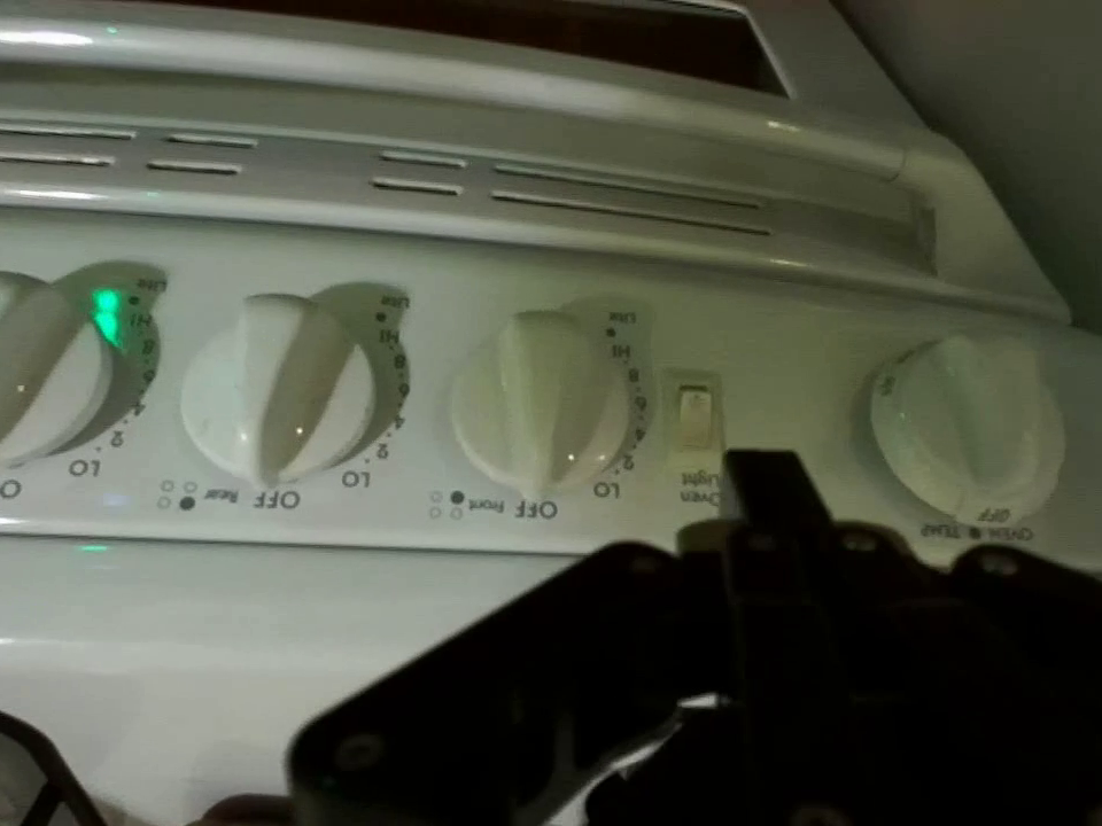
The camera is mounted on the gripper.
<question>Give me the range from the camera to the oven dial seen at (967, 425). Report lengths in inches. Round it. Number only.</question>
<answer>10</answer>
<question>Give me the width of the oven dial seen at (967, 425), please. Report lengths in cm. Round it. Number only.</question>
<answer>5</answer>
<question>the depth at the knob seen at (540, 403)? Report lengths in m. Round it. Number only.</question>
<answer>0.22</answer>
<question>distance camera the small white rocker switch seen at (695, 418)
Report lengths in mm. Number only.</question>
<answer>255</answer>
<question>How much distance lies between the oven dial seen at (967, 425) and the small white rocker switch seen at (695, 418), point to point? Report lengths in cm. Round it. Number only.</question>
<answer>8</answer>
